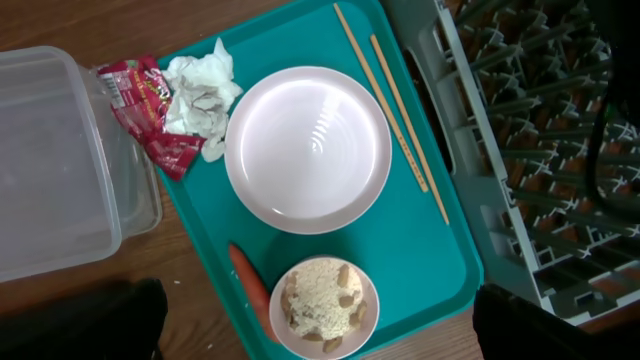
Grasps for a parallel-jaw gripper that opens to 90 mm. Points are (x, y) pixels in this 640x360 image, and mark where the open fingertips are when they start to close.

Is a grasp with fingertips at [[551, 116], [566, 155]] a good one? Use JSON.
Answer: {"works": true}

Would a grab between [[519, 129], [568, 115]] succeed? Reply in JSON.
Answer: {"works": false, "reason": "slips"}

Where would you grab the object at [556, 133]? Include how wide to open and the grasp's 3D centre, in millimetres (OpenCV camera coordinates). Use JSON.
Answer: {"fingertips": [[557, 122], [564, 148]], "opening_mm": 31, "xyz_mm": [271, -51, 363]}

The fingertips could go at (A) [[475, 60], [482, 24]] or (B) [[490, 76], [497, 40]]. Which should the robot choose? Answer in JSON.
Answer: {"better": "B", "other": "finger_hits_object"}

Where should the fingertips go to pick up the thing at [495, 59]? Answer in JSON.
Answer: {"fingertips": [[486, 46], [501, 71]]}

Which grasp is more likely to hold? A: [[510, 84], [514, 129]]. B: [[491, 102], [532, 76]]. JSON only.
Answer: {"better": "A", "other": "slips"}

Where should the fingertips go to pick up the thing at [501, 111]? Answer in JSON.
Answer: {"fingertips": [[509, 90], [514, 122]]}

